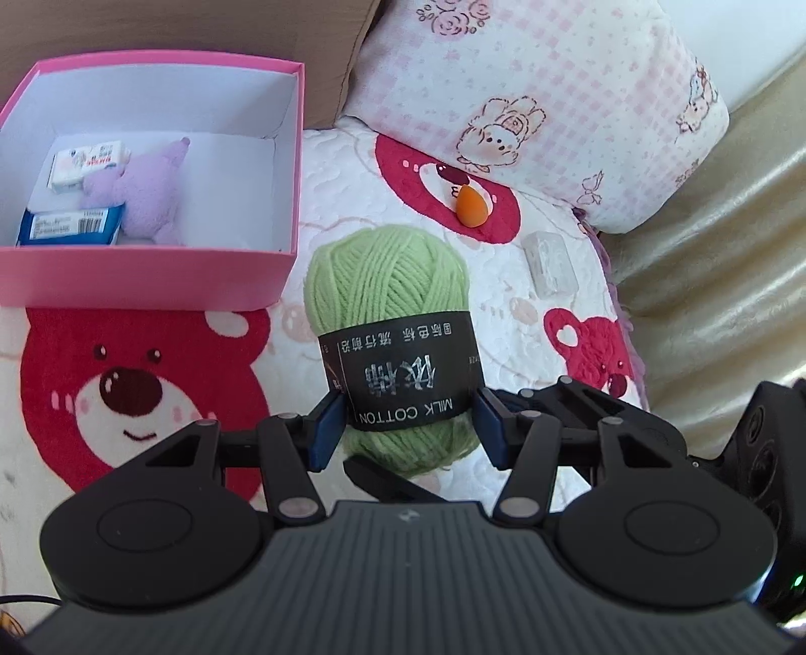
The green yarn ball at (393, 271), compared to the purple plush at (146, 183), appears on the right side in the image.
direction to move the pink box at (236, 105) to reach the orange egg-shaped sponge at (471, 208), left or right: right
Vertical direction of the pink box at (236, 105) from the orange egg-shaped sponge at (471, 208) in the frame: up
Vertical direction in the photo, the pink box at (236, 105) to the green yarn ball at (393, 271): down.
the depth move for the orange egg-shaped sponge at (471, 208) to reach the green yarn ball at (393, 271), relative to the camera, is closer
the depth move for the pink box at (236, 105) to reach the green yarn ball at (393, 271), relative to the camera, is closer
